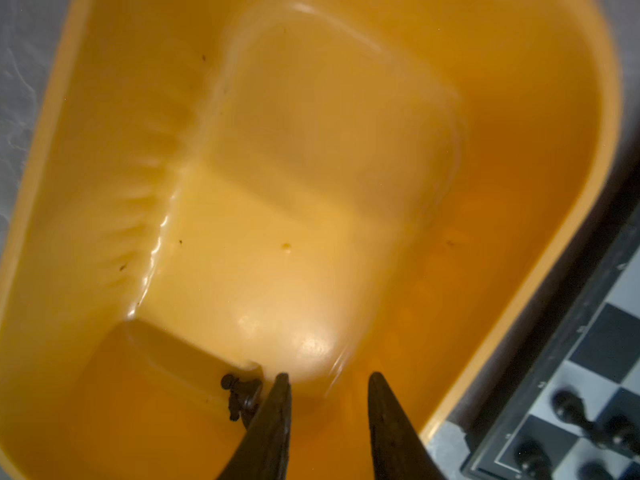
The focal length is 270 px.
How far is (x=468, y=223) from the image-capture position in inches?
5.00

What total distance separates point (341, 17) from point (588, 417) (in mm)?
243

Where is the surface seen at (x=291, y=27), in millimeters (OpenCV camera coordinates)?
(-14, -100, 134)

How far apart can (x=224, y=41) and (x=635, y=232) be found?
0.219 m

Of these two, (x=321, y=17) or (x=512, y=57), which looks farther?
(x=321, y=17)

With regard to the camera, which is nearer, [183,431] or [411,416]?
[411,416]

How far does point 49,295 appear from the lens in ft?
0.379

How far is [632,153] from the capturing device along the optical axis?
5.36 inches

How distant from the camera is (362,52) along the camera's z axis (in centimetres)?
13.5

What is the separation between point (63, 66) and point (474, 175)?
16.4 centimetres

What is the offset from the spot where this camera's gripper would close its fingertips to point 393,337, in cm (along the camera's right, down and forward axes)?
(3.7, 0.0, 5.1)

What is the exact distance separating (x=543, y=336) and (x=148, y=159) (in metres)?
0.222

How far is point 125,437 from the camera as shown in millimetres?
140

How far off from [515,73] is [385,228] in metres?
0.083

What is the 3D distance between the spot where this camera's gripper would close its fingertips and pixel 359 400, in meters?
0.068

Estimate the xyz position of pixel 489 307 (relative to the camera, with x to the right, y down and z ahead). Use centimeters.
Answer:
(6.3, 2.3, 9.8)

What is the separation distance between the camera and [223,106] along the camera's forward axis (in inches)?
5.62

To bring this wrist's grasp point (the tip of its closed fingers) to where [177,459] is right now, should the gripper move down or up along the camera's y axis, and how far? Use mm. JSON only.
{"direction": "down", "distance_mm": 57}

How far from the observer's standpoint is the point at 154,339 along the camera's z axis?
0.169m

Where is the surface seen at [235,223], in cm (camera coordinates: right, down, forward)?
(-4.7, -0.9, 15.3)

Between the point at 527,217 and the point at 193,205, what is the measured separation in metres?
0.158

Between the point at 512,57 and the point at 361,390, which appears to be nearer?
the point at 512,57

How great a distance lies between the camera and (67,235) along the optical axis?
0.110 metres

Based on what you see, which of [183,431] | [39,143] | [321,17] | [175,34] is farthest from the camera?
[183,431]

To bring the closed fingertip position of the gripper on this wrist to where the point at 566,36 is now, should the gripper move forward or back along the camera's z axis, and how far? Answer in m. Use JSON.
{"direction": "back", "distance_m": 0.018}

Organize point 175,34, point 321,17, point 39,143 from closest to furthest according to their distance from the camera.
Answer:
point 39,143 < point 175,34 < point 321,17

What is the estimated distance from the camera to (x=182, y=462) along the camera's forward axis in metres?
0.144
